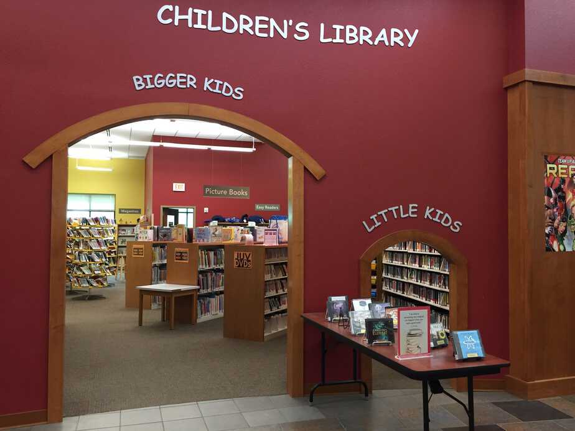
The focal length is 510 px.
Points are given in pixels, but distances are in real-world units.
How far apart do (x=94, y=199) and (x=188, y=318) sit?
12.5m

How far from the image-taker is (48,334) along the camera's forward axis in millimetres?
4359

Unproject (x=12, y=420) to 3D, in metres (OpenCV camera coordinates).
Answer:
(-2.30, 1.72, 4.23)

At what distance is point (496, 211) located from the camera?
218 inches

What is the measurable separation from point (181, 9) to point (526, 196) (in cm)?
394

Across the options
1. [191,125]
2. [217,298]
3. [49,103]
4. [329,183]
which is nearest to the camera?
[49,103]

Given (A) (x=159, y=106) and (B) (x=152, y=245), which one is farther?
(B) (x=152, y=245)

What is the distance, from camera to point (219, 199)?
16391mm

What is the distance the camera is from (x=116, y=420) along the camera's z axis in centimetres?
445

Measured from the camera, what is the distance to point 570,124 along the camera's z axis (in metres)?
5.41

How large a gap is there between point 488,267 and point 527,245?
47cm

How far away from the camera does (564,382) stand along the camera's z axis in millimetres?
5297

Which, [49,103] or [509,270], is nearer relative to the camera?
[49,103]

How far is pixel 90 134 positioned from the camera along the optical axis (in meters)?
4.59

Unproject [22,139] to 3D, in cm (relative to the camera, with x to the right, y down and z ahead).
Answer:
(-228, -65, 434)

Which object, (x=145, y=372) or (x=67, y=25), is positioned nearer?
(x=67, y=25)

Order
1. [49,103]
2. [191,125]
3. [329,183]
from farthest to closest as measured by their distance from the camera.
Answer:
1. [191,125]
2. [329,183]
3. [49,103]

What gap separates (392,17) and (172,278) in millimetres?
5999

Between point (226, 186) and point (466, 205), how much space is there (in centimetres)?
1153

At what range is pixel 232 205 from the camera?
16.6 m

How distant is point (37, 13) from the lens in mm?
4391

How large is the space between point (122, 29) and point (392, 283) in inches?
266

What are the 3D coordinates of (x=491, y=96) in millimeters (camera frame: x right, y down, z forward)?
(2244, -1305, 5547)
